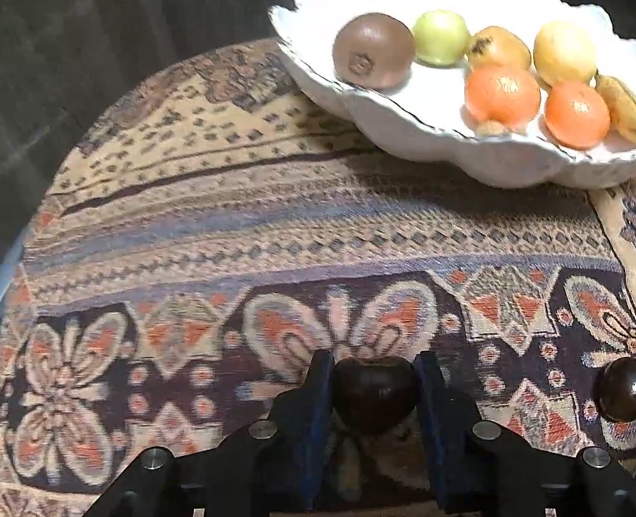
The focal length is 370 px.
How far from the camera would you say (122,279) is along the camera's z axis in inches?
7.28

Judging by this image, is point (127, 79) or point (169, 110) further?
point (127, 79)

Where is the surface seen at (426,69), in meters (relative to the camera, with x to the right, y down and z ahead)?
(0.078, -0.146, 0.246)

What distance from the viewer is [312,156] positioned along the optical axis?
0.709 feet

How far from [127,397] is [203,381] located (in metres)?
0.042

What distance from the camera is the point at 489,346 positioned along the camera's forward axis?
0.465 ft

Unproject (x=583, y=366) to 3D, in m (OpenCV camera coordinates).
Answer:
(0.117, 0.049, 0.128)

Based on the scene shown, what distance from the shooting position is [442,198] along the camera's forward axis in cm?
18.8

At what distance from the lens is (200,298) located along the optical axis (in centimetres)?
17.3

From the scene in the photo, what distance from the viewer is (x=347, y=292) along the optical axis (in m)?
0.165

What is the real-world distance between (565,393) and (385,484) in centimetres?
8.6

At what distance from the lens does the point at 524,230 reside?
0.171 m

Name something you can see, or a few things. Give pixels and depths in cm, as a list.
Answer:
- small banana [625, 109]: 15.0 cm
- green fruit [440, 36]: 22.2 cm
- kiwi [372, 50]: 20.1 cm
- white scalloped bowl [498, 161]: 13.0 cm

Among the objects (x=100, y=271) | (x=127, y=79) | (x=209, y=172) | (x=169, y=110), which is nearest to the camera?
(x=100, y=271)

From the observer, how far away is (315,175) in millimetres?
208

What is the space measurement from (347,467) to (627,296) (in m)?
0.162

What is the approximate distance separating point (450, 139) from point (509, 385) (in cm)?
10.5

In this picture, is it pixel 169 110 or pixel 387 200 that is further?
pixel 169 110
